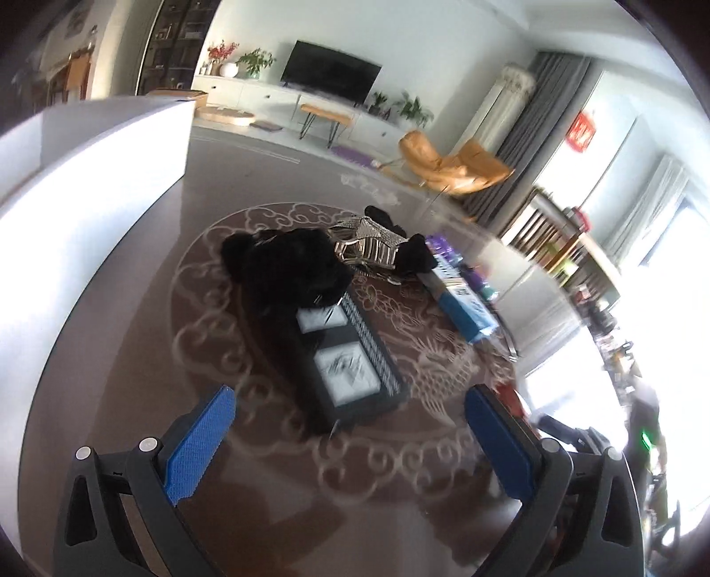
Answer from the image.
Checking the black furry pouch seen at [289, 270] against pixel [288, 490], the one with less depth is pixel [288, 490].
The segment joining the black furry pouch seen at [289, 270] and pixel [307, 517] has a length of 13.9 centimeters.
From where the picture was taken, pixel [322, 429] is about 13.8 centimeters away.
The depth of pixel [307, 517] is 11.0 centimeters.
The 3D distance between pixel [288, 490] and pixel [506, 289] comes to 41.3 centimeters.
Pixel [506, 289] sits 38.9 centimeters from the camera.
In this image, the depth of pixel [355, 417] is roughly 13.5 centimeters.
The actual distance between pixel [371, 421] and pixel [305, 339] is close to 6.7 centimeters.
